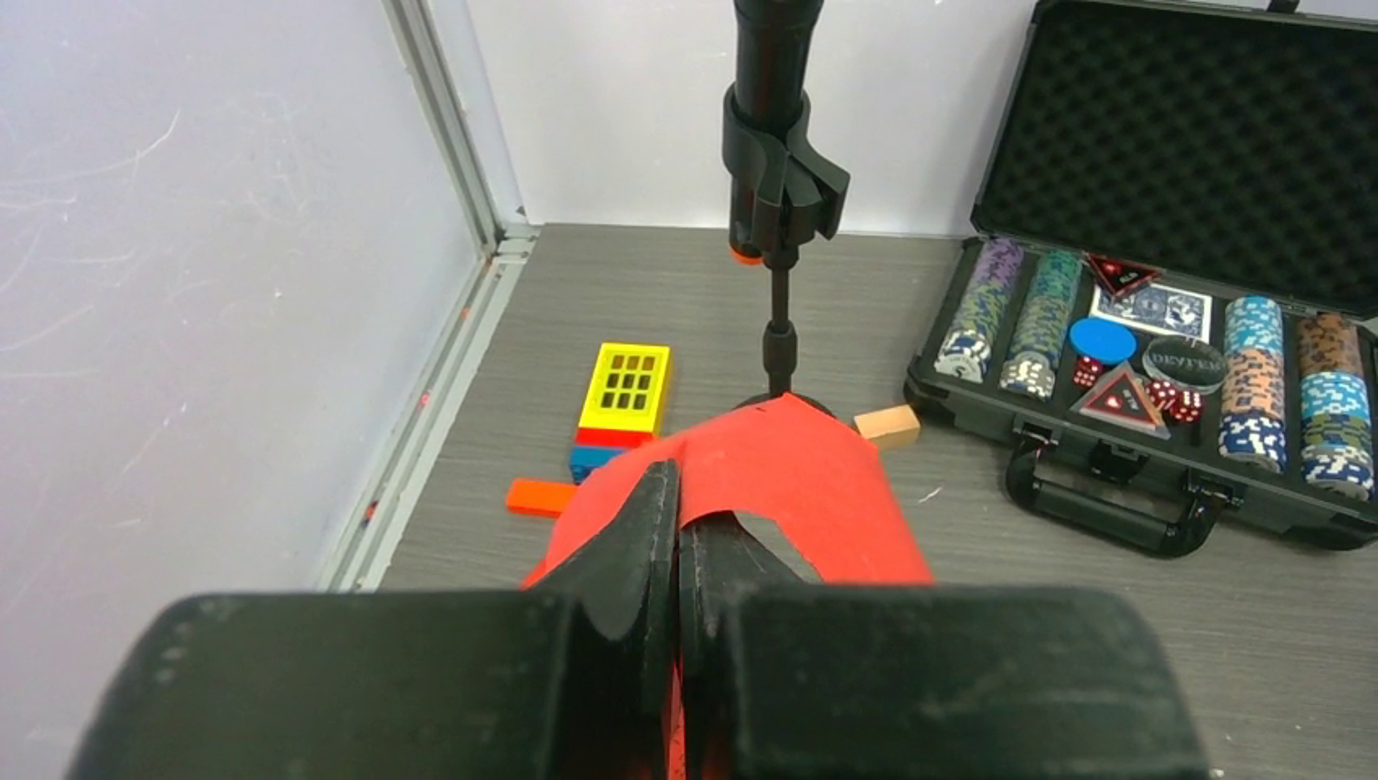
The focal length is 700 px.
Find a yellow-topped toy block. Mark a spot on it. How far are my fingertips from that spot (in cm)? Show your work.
Where the fingertips would meet: pixel (673, 479), depth ≈ 14.9 cm
Yellow-topped toy block: pixel (629, 385), depth ≈ 61.9 cm
Forward = object depth − fingertip depth = 61.9 − 14.9 = 47.0 cm
Right of the fingertips ≈ -4.9 cm
Down from the fingertips ≈ -2.4 cm
Distance = √(forward² + right² + down²) = √(47.0² + (-4.9)² + (-2.4)²) = 47.3 cm
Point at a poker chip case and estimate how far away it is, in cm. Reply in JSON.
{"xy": [1183, 158], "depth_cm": 59.2}
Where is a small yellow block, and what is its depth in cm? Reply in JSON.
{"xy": [888, 426], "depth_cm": 58.1}
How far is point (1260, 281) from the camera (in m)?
0.601
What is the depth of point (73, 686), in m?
0.407
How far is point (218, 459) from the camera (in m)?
0.496
